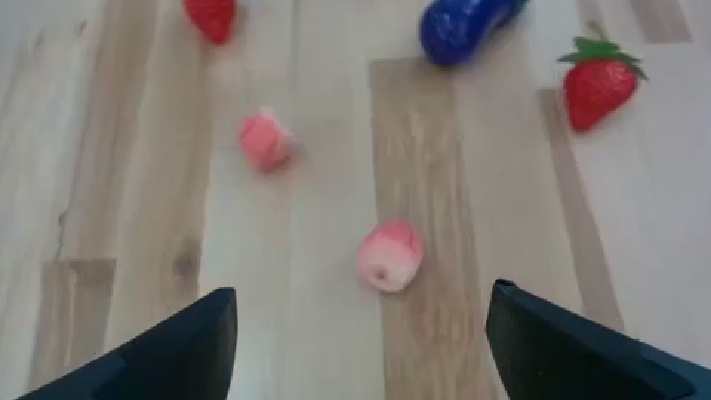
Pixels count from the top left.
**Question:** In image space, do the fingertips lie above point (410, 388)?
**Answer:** Yes.

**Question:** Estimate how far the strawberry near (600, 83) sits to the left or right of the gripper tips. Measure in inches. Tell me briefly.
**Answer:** The TCP must translate sideways to align with the strawberry near (600, 83), by 5.0 in right.

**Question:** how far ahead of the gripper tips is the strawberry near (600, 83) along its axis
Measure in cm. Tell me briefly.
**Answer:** Looking down the gripper's axis, the fingertips are behind the strawberry near (600, 83) by 14.2 cm.

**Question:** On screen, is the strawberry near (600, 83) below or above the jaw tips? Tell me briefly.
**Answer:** In the frame, the strawberry near (600, 83) is above the jaw tips.

